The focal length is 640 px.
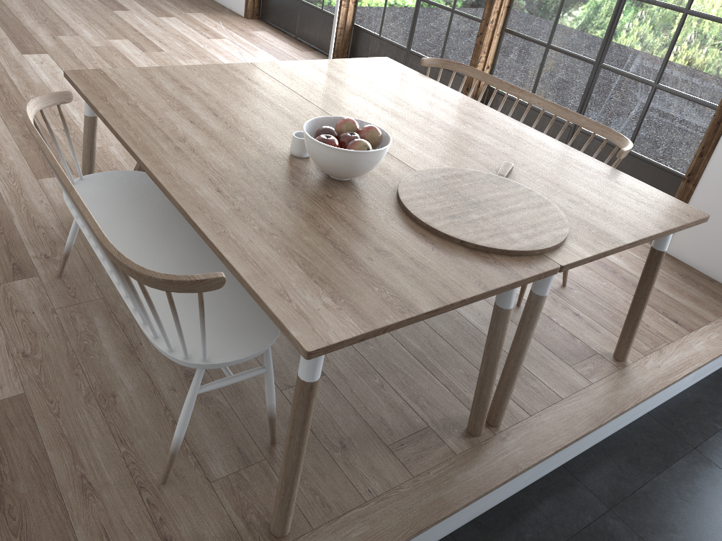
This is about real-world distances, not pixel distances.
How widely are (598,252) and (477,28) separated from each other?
3219 millimetres

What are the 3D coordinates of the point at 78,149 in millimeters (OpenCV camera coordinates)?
(-1712, -727, 3725)

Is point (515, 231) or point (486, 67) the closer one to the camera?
point (515, 231)

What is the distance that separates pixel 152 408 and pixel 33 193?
5.52 ft

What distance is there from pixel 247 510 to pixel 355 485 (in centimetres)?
36

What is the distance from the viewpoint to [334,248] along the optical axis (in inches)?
73.0

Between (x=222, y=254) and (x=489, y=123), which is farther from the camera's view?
(x=489, y=123)

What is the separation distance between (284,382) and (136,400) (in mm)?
540

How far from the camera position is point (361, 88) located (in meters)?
3.18

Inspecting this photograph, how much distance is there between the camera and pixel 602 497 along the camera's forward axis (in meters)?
2.44

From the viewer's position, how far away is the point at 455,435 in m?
2.37

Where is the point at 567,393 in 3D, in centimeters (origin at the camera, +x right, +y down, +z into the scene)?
(84, 50, 267)

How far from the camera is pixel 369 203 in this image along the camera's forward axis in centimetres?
213

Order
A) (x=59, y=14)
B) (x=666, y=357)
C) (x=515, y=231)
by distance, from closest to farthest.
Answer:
(x=515, y=231) < (x=666, y=357) < (x=59, y=14)

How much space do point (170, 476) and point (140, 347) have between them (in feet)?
2.03

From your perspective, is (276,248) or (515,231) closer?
(276,248)

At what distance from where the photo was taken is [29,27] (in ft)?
18.3

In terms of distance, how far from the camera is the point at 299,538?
6.27ft

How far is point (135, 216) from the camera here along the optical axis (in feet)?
7.74

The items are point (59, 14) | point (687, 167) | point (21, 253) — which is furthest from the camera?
point (59, 14)

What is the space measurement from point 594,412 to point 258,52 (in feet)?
15.7

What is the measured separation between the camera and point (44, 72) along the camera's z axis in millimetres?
4711

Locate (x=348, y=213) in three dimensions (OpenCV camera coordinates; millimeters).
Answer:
(-43, -185, 2050)
